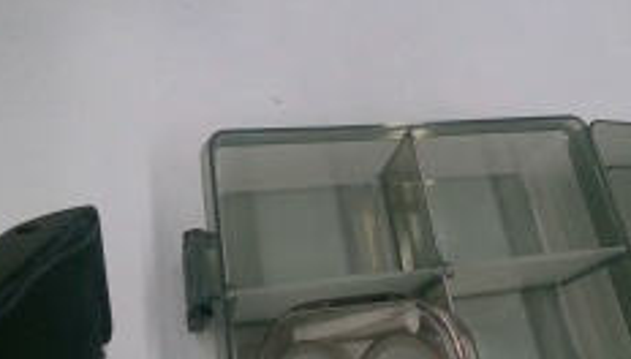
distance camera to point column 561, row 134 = 21 cm
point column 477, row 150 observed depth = 21 cm
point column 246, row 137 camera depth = 18 cm
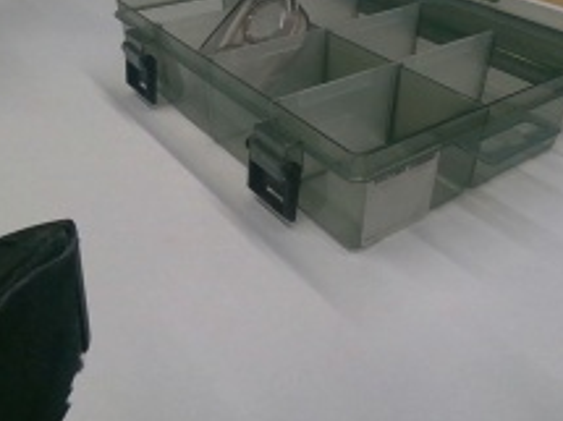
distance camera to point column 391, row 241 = 21 cm
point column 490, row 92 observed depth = 27 cm
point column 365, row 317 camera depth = 18 cm
